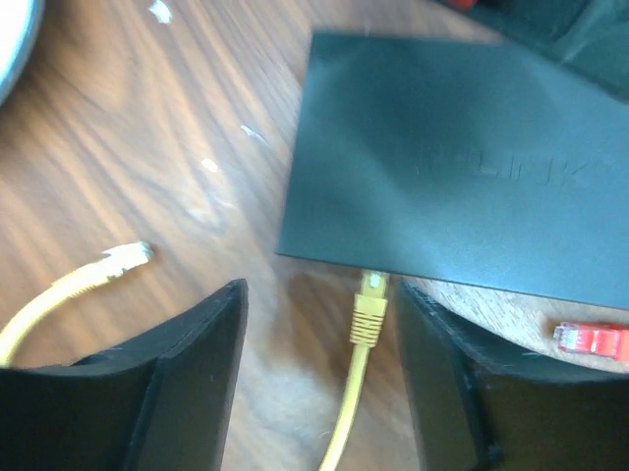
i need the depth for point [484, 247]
153 mm
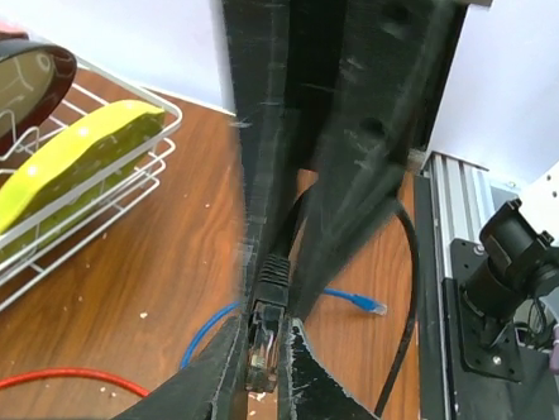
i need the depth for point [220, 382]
91 mm
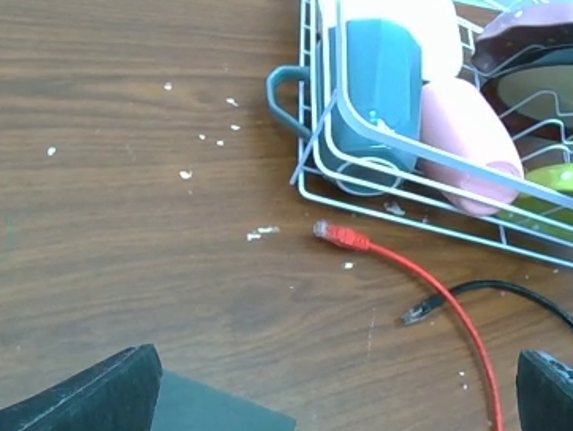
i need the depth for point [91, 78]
450 mm
